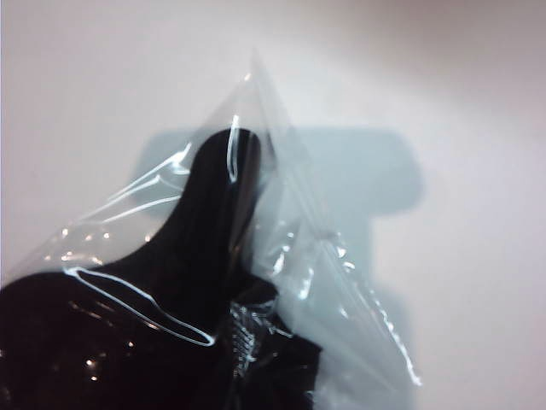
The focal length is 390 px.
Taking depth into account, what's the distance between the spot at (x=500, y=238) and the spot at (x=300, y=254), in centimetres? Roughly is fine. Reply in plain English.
Straight-line distance, the spot at (x=500, y=238) to the spot at (x=300, y=254): 6 centimetres.
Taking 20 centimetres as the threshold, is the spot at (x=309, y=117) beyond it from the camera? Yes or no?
No.
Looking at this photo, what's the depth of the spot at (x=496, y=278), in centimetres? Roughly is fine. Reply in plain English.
The distance between the lens and the spot at (x=496, y=278) is 11 centimetres.
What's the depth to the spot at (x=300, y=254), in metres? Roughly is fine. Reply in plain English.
The distance from the camera to the spot at (x=300, y=254) is 0.11 metres.
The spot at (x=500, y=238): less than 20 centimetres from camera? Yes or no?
Yes.
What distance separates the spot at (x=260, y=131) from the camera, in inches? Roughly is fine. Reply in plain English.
Measured from the camera, the spot at (x=260, y=131) is 4 inches away.
